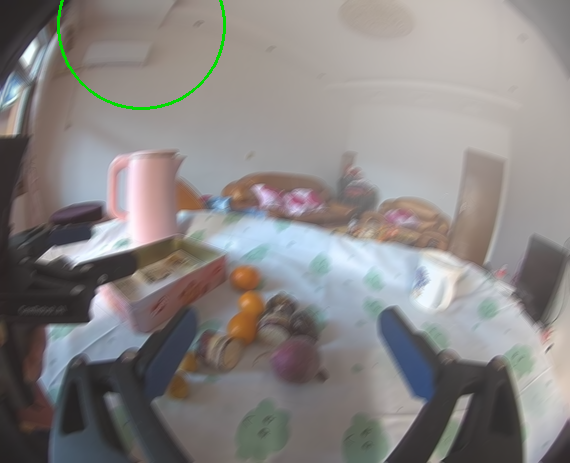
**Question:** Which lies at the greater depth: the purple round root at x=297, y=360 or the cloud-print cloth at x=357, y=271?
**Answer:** cloud-print cloth

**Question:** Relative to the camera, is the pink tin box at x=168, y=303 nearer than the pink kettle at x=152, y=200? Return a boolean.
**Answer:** True

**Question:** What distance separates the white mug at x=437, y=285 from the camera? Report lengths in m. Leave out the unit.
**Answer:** 0.32

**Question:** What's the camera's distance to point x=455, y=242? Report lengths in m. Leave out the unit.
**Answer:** 3.21

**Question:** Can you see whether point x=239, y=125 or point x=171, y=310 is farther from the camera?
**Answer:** point x=239, y=125

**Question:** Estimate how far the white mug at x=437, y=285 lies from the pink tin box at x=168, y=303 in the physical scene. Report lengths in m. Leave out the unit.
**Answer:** 0.43

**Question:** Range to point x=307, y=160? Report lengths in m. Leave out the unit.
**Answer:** 3.76

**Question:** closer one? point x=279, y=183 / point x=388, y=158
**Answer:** point x=279, y=183

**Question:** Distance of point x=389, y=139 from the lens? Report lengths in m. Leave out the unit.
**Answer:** 3.77

